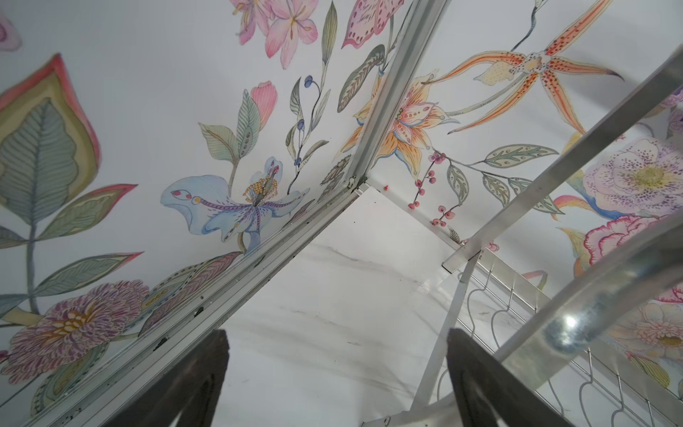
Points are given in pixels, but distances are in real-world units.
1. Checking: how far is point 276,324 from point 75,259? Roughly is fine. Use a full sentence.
Measured in 3D, the distance from point 276,324 to point 75,259 is 177mm.
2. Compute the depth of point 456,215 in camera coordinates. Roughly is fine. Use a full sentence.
Point 456,215 appears at a camera distance of 474mm.
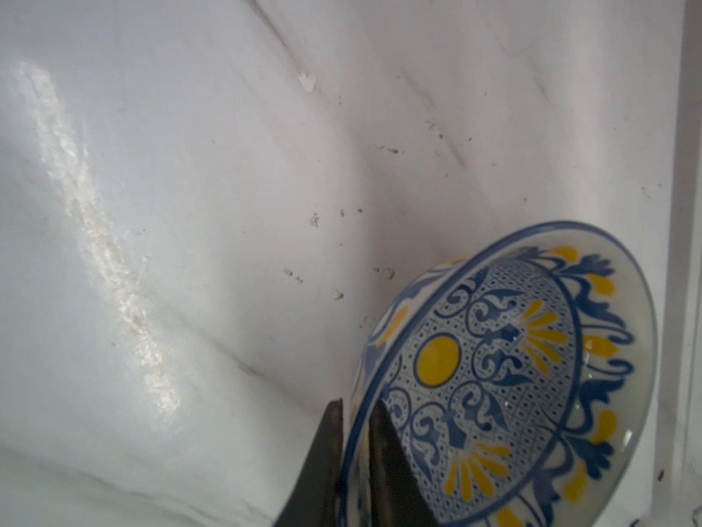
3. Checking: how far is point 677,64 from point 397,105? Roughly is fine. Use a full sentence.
Measured in 3D, the distance from point 677,64 to point 397,105 is 172mm.
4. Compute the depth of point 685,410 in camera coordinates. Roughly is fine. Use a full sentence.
Point 685,410 appears at a camera distance of 237mm.
